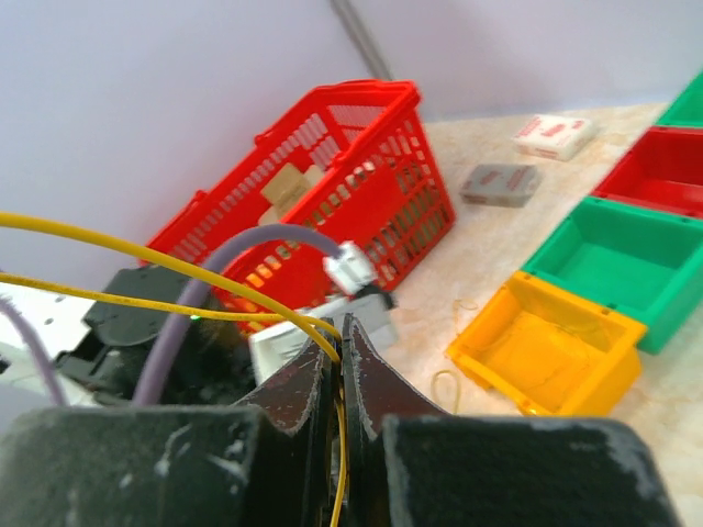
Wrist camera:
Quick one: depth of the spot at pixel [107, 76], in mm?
The depth is 673 mm.

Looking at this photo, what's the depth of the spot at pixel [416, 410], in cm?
Somewhere near 7.5 cm.

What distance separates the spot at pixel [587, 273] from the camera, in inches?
That's 20.1 in.

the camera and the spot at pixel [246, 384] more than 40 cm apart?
No

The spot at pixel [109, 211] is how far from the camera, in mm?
It's about 711 mm away.

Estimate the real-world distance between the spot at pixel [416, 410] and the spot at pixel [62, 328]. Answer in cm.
Roughly 31.7 cm.

